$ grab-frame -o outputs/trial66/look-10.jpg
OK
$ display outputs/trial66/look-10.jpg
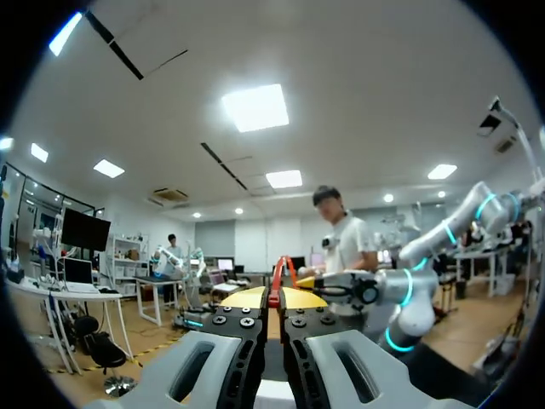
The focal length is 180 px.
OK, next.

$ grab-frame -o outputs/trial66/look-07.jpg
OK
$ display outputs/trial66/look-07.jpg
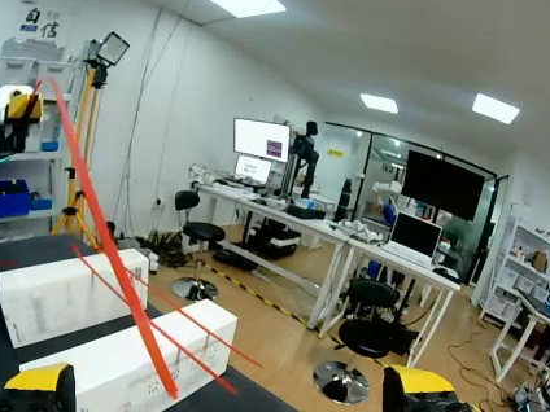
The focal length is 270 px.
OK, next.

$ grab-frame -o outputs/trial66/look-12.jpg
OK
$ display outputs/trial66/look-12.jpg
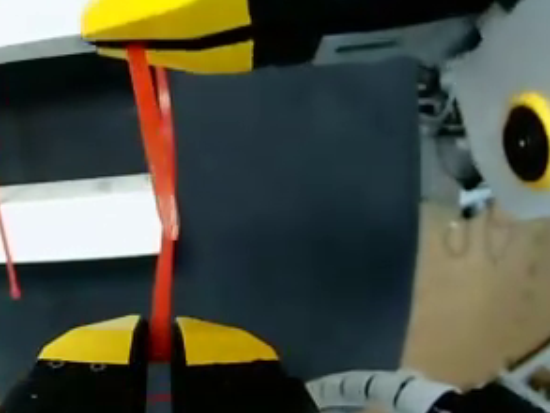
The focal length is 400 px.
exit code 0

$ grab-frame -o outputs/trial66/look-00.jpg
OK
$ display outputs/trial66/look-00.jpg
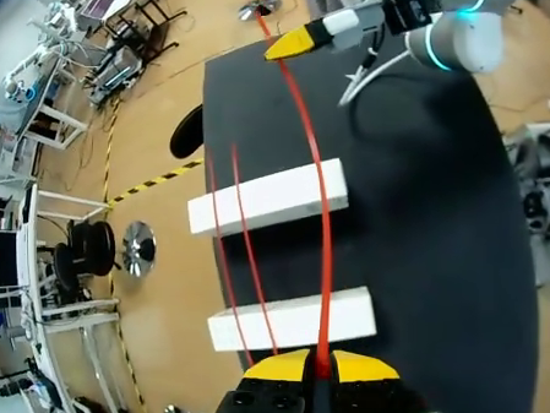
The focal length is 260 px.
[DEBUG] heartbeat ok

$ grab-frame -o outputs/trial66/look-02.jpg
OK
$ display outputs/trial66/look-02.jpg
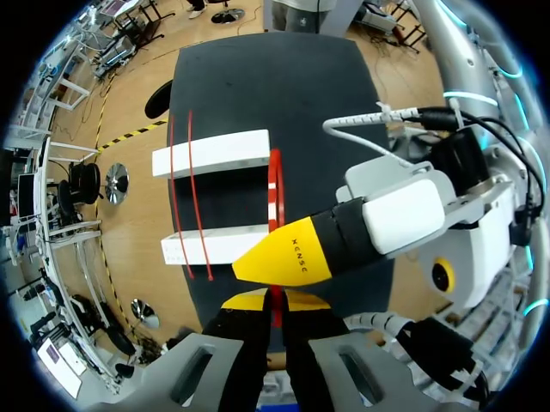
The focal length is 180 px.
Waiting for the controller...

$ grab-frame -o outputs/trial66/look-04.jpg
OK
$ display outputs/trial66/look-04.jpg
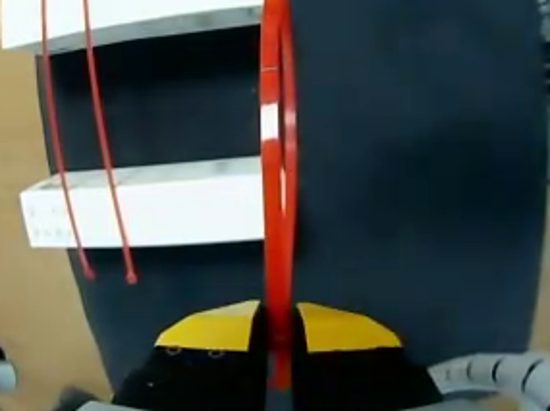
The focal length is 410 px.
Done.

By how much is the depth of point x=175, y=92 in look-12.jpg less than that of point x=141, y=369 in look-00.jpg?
1.04m
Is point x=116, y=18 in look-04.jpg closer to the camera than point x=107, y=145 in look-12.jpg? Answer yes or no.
Yes
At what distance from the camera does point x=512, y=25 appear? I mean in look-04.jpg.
~0.45m
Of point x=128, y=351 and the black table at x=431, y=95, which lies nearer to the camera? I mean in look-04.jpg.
The black table at x=431, y=95
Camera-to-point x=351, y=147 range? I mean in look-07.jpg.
~5.71m
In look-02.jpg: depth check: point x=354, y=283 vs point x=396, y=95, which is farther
Point x=396, y=95
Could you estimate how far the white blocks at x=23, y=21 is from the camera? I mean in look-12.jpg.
~0.28m
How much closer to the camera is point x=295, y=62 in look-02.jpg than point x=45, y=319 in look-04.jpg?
0.98m
